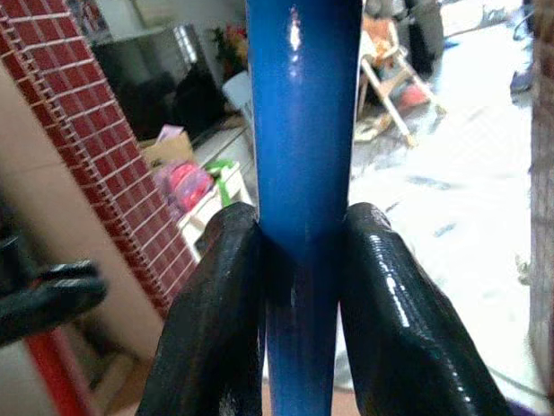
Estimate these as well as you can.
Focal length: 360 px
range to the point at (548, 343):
74 centimeters
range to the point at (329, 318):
9 centimeters
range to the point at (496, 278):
108 centimeters
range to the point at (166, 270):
104 centimeters
